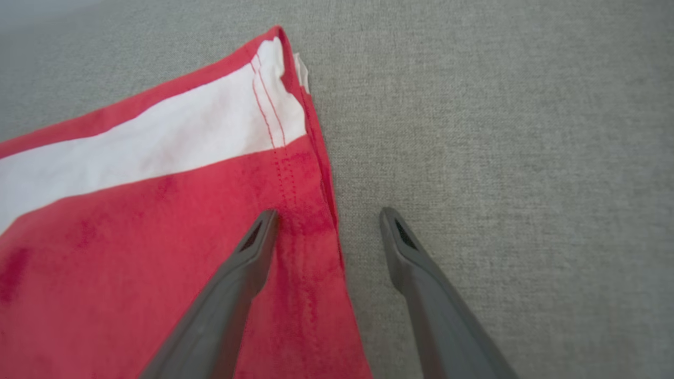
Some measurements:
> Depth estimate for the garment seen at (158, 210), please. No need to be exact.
Around 122 millimetres.
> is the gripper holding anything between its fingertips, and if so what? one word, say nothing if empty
nothing
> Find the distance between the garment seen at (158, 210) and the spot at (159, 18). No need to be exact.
Around 142 millimetres.
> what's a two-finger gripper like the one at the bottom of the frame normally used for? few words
grasping and picking up objects
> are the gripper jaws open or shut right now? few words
open, fingers apart
